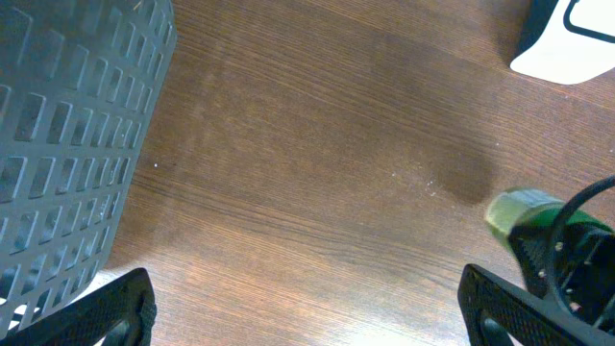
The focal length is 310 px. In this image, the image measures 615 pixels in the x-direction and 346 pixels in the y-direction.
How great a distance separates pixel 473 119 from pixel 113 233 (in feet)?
1.443

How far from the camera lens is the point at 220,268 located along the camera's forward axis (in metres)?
0.363

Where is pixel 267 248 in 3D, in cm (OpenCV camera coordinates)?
(-4.8, 8.7, 36.5)

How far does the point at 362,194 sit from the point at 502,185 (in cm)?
17.1

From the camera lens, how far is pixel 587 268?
0.197m

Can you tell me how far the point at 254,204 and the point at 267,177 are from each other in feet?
0.115

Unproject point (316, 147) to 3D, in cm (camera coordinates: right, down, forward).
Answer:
(0.9, -3.1, 36.6)

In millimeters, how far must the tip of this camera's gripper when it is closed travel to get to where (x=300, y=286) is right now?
290

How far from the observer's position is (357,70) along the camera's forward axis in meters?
0.367

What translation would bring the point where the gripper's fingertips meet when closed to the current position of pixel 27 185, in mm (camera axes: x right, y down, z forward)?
(-168, -27, 90)

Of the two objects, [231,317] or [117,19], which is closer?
[117,19]

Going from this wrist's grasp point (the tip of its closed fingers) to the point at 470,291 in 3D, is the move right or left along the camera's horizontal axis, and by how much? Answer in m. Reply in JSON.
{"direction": "right", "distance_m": 0.047}

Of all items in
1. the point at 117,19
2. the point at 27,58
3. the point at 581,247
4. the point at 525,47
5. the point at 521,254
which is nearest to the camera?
the point at 27,58

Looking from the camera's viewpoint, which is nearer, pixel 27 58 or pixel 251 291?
pixel 27 58

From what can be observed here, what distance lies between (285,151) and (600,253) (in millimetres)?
281

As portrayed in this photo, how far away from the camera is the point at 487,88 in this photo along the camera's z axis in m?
0.374

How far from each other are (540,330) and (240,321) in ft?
1.170

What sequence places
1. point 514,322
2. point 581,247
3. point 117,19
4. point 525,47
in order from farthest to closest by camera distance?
point 525,47 > point 117,19 > point 581,247 > point 514,322

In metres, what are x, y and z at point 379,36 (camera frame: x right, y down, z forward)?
(0.083, -0.163, 0.368)

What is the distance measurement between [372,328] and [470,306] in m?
0.320

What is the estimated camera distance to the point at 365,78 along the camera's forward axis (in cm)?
36.8

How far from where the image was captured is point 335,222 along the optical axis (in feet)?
1.208

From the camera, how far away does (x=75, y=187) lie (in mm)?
238

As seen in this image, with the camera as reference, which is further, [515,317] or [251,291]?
[251,291]

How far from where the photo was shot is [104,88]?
23.3cm

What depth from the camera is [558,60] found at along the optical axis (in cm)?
33.3

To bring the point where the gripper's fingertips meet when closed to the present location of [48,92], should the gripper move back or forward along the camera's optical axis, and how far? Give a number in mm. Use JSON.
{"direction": "forward", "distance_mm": 82}
